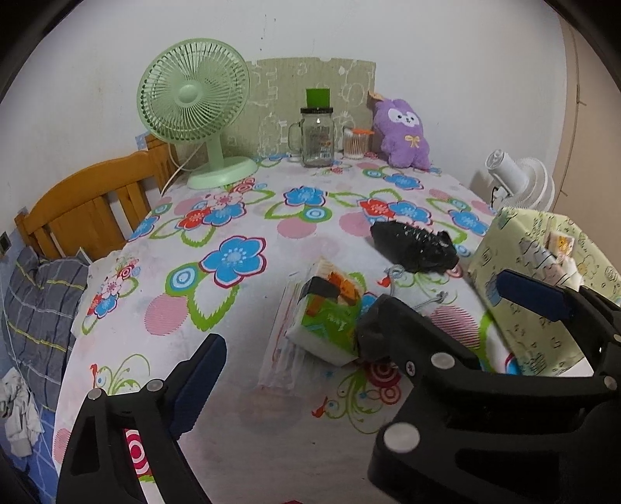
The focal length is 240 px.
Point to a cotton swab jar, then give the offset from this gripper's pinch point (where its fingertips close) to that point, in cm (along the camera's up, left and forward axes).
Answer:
[355,144], offset (35.6, -10.8, 40.6)

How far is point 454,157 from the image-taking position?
661 mm

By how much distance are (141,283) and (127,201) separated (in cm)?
52.2

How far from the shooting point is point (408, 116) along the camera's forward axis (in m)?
0.487

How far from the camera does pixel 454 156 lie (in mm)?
658

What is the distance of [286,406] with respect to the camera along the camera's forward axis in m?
0.153

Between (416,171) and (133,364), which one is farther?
(416,171)

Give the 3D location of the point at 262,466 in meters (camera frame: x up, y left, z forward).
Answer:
(-0.131, 0.034, 0.118)

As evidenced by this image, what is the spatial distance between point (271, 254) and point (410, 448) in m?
0.262

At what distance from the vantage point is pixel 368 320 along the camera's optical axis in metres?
0.166

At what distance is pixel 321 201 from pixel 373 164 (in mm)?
251

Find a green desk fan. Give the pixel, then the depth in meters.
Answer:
(194, 105), 0.298 meters

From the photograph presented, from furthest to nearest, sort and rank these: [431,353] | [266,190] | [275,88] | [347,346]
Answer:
[275,88] > [266,190] > [347,346] > [431,353]

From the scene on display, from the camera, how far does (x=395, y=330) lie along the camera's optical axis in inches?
3.31

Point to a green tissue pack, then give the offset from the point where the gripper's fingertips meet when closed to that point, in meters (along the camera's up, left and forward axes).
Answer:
[326, 322], offset (0.000, -0.009, 0.028)

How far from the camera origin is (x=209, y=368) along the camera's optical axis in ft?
0.295

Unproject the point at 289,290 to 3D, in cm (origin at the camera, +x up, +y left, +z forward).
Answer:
(-2.0, 2.3, 23.7)

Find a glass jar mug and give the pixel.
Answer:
(316,136)

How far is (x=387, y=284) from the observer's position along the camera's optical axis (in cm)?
24.0

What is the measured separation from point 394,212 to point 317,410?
30.4 cm

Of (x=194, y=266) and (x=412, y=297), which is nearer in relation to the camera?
(x=412, y=297)
